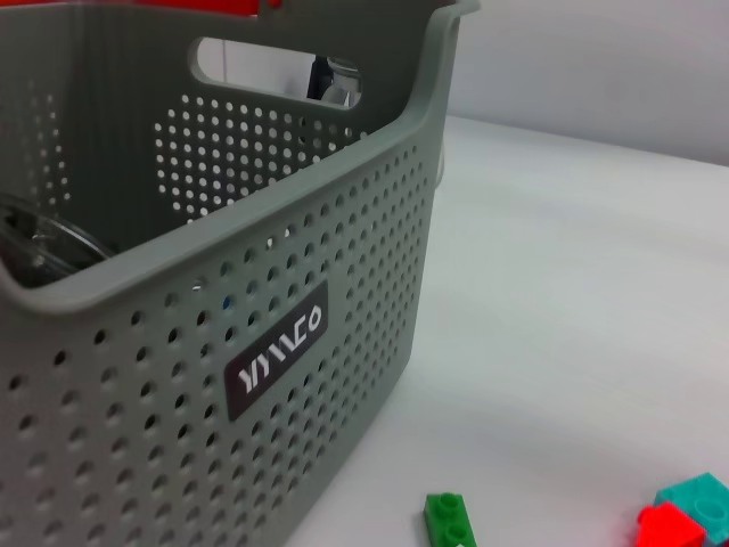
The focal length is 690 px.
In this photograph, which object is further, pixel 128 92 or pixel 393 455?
pixel 128 92

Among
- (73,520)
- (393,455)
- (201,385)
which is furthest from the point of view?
(393,455)

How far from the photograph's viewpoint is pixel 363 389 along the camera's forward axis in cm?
30.6

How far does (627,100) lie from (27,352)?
83.1 cm

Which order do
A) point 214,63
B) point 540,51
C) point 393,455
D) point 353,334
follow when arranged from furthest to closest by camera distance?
point 540,51 → point 214,63 → point 393,455 → point 353,334

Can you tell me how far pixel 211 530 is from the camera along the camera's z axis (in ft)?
0.705

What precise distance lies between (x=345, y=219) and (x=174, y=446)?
0.095m

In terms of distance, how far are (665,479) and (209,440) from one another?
230 millimetres

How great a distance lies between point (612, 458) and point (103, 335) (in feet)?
0.886

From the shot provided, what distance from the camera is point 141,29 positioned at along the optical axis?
41.0 centimetres

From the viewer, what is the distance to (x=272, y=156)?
414mm

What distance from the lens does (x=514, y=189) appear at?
2.209ft

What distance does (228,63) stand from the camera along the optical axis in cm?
57.4

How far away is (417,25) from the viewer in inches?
13.36

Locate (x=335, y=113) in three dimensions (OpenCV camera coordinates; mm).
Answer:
(-12, -92, 387)

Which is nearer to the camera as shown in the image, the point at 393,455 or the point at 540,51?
the point at 393,455

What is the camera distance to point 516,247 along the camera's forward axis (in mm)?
553

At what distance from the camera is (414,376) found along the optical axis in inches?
15.31

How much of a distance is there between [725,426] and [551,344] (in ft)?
0.336

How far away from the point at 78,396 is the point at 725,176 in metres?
0.760

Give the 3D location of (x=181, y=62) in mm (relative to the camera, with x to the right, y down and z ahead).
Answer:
(-104, -128, 412)

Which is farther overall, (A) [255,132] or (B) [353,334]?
(A) [255,132]

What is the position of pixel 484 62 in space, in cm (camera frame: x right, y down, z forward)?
(16.0, -27.3, 88.0)
